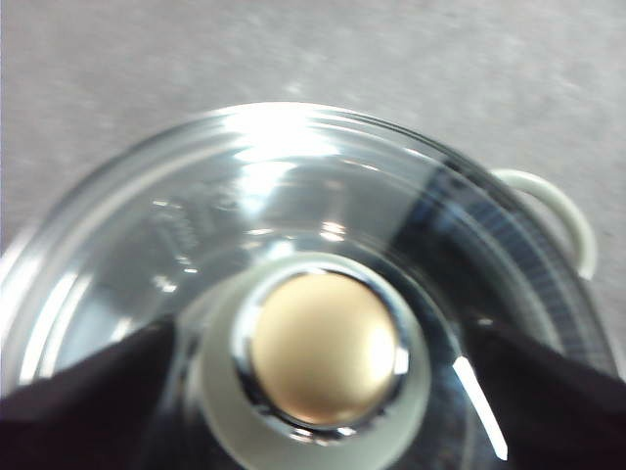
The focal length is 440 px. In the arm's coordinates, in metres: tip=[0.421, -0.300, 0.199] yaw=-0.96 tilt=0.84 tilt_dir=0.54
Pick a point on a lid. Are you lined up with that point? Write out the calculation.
Lid: pixel (266, 206)
Spot straight below the gripper: (320, 325)
Offset right in the picture ~ -0.022 m
Offset up in the picture ~ 0.074 m
Picture right, in the arm's axes = (cos(yaw), sin(yaw)) = (cos(-0.96), sin(-0.96)) = (0.574, -0.819)
Picture up, in the arm's axes = (-sin(yaw), cos(yaw)) = (0.819, 0.574)
Move = offset right * picture right + offset up * picture up = -0.022 * (0.574, -0.819) + 0.074 * (0.819, 0.574) = (0.048, 0.060) m
New position = tip + move = (0.421, -0.300) + (0.048, 0.060) = (0.469, -0.240) m
Length of the move = sqrt(0.048**2 + 0.060**2) = 0.077 m
Lined up (within 0.02 m)? 0.077 >= 0.02, so no
